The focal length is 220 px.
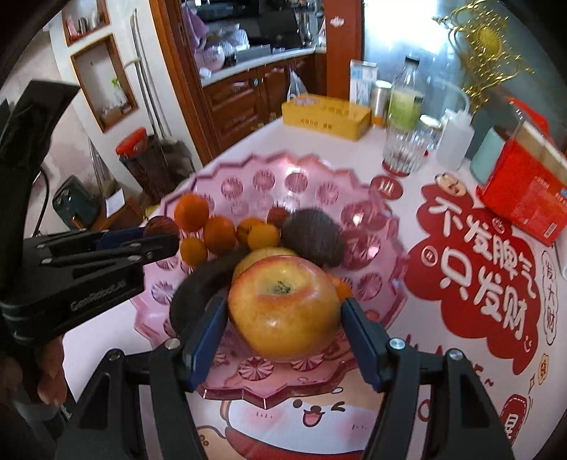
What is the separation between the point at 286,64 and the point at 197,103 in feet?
2.920

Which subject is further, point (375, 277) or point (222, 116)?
point (222, 116)

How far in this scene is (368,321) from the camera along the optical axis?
0.093 meters

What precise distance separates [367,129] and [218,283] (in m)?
0.440

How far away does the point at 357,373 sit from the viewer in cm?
17.9

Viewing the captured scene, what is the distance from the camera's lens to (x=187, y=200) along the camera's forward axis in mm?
217

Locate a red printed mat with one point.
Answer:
[475, 268]

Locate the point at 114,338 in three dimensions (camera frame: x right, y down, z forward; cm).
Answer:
(-23.4, 13.1, 20.9)

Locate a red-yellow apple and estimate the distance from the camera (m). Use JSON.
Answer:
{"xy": [283, 304], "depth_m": 0.102}

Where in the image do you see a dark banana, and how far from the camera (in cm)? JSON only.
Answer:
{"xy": [201, 283], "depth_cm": 19.8}

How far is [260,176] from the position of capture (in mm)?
274

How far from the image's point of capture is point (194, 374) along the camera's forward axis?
0.216 ft

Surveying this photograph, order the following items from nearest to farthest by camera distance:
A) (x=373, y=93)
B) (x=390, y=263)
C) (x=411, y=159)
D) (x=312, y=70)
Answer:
(x=390, y=263) → (x=411, y=159) → (x=373, y=93) → (x=312, y=70)

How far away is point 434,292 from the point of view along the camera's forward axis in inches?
8.42

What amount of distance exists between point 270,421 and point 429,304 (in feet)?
0.712

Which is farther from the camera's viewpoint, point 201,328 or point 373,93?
point 373,93

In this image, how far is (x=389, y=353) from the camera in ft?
0.234

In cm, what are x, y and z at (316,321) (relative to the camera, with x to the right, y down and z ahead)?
(1.6, 3.8, 10.0)

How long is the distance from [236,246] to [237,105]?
1268mm

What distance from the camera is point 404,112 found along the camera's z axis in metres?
0.328
